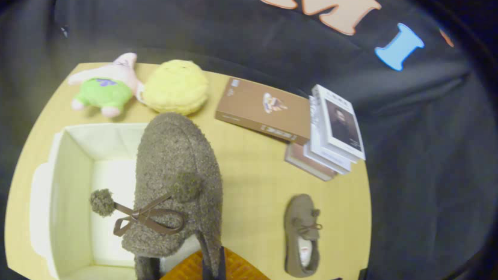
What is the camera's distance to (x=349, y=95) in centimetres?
82.2

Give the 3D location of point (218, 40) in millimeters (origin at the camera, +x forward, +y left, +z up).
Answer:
(647, 95, 436)

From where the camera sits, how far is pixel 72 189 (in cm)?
23.1

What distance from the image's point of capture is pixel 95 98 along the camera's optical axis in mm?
337

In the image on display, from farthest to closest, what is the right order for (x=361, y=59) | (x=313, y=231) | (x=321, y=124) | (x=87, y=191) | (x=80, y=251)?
1. (x=361, y=59)
2. (x=321, y=124)
3. (x=313, y=231)
4. (x=87, y=191)
5. (x=80, y=251)

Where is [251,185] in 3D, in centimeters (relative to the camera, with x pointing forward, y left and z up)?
(46.3, -0.6, -12.2)

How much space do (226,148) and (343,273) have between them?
0.572 metres

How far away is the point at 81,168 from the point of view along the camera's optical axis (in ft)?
0.891

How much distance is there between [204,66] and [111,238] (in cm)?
76.0

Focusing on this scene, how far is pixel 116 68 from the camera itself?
393mm

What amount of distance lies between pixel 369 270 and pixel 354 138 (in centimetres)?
54.7

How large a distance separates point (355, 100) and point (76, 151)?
104.7 centimetres

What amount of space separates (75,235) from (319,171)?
60.4 centimetres

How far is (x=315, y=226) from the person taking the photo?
0.371 m

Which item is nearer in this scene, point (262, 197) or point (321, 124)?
point (262, 197)

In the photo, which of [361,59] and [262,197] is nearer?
[262,197]

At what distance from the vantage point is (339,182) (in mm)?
577

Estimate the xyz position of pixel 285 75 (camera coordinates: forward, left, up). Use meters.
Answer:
(0.786, -0.161, 0.317)

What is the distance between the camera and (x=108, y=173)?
33.5 centimetres

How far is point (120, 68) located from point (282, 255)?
2.200ft

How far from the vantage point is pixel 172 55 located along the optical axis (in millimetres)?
699

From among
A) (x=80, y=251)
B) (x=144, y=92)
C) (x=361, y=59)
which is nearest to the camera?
(x=80, y=251)

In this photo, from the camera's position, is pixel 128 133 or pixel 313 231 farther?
pixel 313 231
